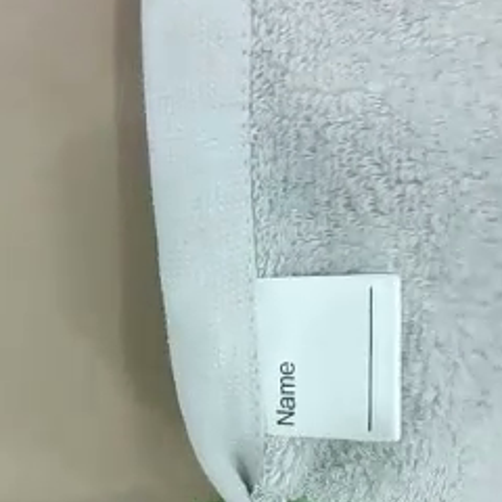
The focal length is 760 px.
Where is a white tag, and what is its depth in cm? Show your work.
Pixel: (329, 331)
Edges: (328, 277), (328, 438)
Size in the image = 438 − 277 = 161 px
Real size ≈ 3.1 cm
Depth = focal length × real size ÷ size in the image = 760 × 3.1 ÷ 161 = 14.6 cm
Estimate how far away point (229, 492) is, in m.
0.141
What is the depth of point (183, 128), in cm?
13.0
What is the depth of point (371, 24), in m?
0.125
